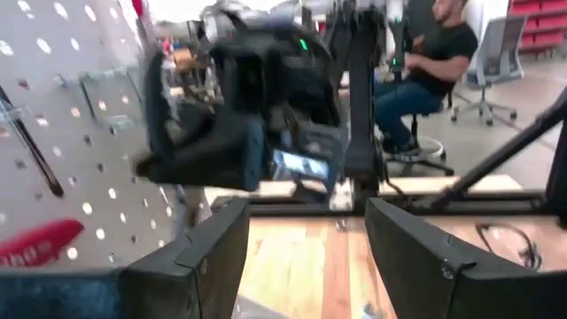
The depth at the point at <150, 276> is 4.2 centimeters.
As the crow flies, the point at <292, 276> to the table near <297, 257> is 4.9 centimeters.
Measured in 3D, the distance from the point at <219, 179> to the point at <426, 122> is 344.3 centimeters.
